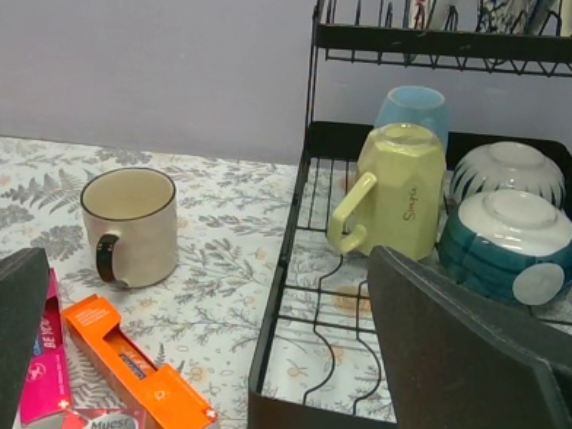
width of the cream mug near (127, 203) more than 40 mm? Yes
In the frame, which way do you look from the orange carton near (183, 418) to find the cream mug: down or up? up
Which way does the orange carton near (183, 418) need to move, left or right, to be horizontally centred in the photo? right
Which direction must the cream mug be moved, horizontally, to be centred in the photograph? right
